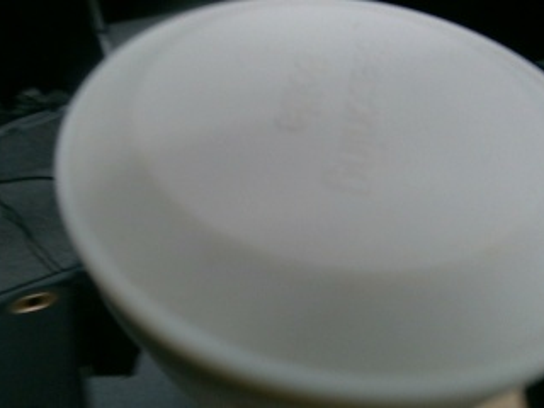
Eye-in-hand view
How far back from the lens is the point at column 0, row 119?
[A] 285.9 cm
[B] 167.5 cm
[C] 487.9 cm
[B]

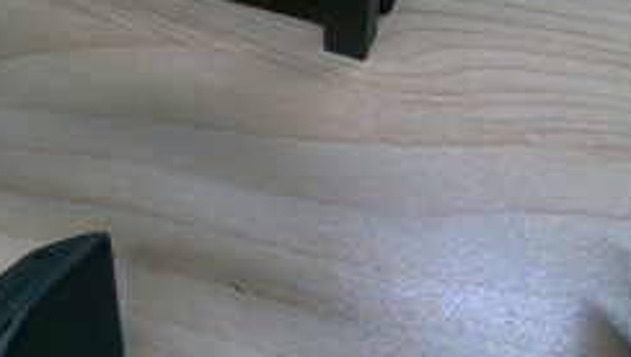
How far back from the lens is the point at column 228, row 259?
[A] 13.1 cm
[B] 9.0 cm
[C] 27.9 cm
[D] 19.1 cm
[A]

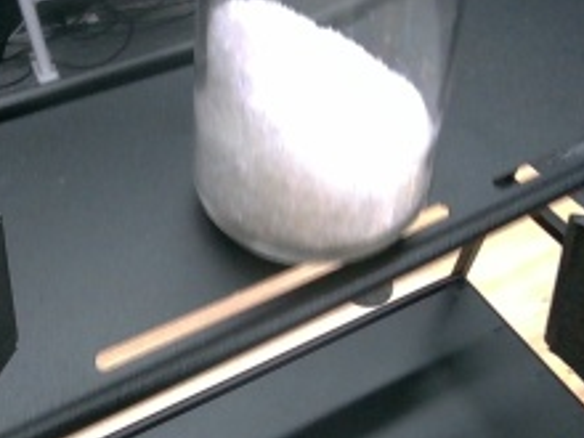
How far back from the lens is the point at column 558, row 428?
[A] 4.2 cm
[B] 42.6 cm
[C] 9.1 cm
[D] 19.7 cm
[B]

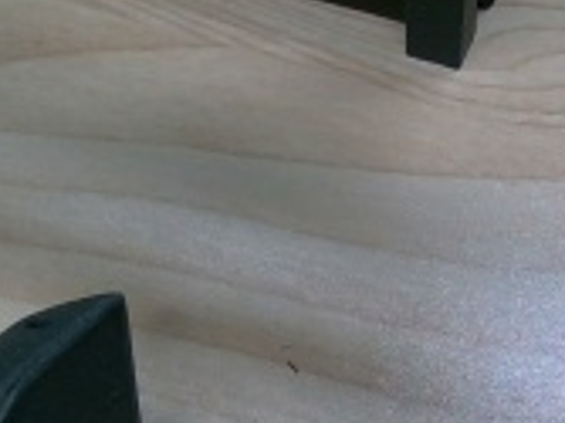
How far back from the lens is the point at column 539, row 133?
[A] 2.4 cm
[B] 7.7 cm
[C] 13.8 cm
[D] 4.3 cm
[C]

